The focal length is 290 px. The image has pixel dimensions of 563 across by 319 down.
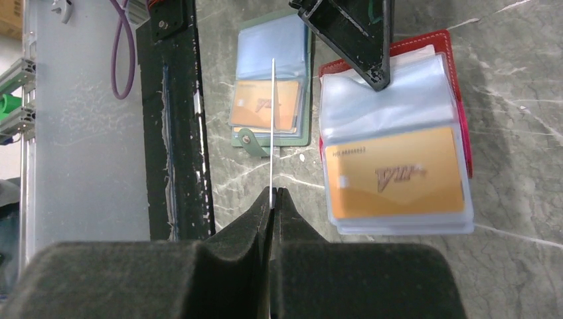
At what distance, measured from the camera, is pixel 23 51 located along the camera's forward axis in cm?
71.4

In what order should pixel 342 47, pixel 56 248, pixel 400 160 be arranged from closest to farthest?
1. pixel 56 248
2. pixel 400 160
3. pixel 342 47

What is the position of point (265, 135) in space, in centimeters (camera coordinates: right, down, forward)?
(-2.4, -2.5, 32.9)

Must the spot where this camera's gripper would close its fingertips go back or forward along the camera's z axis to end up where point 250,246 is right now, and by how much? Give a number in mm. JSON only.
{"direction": "back", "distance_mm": 78}

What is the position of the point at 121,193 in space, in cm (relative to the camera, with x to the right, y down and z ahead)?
(-26.8, 5.7, 46.3)

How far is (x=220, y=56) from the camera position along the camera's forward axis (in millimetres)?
385

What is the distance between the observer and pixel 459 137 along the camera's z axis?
188 millimetres

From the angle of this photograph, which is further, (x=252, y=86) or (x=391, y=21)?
(x=252, y=86)

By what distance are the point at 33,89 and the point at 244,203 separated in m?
0.67

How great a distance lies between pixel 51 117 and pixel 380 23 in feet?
2.29

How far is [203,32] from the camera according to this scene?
0.41 m

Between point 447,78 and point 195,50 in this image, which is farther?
point 195,50

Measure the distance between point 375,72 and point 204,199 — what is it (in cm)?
26.4

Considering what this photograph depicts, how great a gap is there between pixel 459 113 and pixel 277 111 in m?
0.18

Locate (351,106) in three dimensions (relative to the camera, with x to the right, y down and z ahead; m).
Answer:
(0.050, -0.040, 0.222)

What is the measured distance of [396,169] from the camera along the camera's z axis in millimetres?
201

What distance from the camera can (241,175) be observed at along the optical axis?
0.35 meters

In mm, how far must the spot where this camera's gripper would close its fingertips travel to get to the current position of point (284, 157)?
176

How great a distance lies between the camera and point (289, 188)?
318 millimetres

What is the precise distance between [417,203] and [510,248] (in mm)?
97

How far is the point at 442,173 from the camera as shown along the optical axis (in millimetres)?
188

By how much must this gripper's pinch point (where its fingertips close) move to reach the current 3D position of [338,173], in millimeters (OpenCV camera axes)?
(44, -8, 66)

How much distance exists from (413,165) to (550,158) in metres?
0.11

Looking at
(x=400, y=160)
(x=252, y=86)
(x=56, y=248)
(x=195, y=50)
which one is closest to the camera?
(x=56, y=248)

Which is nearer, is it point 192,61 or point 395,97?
point 395,97

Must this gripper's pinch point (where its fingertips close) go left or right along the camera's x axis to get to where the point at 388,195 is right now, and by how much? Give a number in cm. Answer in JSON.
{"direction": "right", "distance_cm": 7.7}

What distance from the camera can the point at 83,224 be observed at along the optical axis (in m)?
0.51
